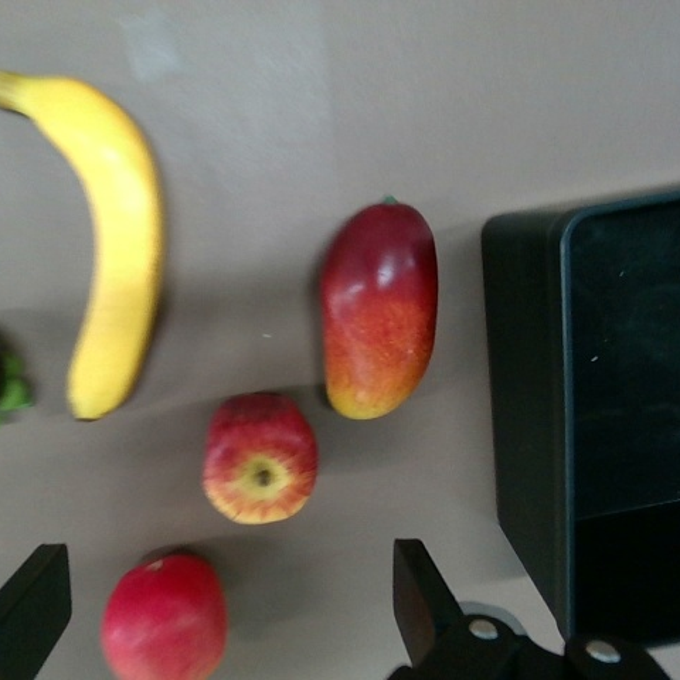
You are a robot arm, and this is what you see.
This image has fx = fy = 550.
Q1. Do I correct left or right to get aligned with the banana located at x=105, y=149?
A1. Left.

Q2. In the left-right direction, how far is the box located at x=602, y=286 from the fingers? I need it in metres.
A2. Right by 0.216 metres.

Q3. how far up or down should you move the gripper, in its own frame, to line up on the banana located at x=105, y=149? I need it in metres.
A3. Up by 0.150 metres.

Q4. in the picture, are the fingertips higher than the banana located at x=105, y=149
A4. No.

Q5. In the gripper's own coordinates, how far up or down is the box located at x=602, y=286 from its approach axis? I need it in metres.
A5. Up by 0.083 metres.

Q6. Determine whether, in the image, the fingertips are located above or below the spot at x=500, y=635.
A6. Above.

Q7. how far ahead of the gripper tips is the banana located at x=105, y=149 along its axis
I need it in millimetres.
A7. 120 millimetres.

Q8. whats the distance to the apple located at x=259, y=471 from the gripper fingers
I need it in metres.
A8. 0.128 metres.

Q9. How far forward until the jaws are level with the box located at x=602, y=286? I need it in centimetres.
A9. 18.0 centimetres.

